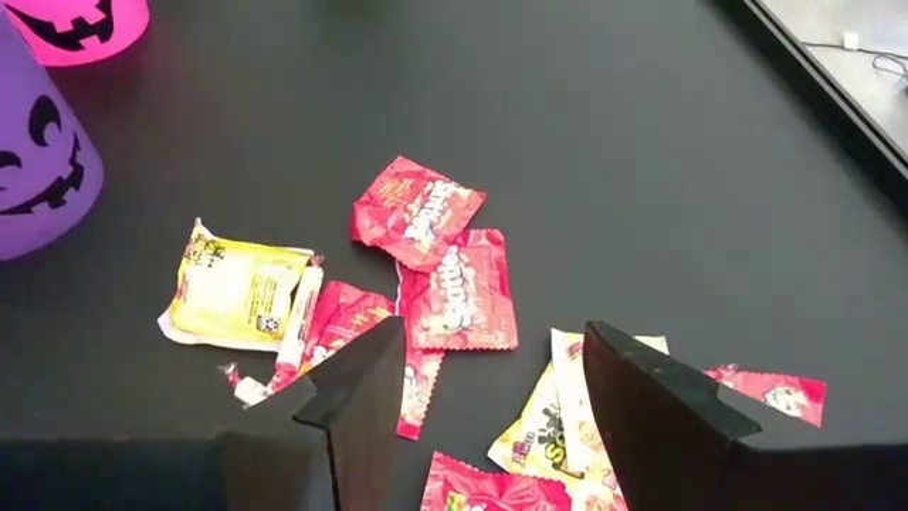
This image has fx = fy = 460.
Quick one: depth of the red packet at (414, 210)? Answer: 30.6 cm
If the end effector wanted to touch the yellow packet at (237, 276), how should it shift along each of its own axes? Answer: 13.9 cm to the left, 4.8 cm down and 14.9 cm forward
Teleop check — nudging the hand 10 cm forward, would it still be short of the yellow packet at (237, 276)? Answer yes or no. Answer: yes
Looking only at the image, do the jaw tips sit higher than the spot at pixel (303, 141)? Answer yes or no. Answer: no
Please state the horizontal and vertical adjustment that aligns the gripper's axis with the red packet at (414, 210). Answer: 4.1 cm to the left and 2.3 cm down
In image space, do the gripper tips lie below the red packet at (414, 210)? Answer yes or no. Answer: yes
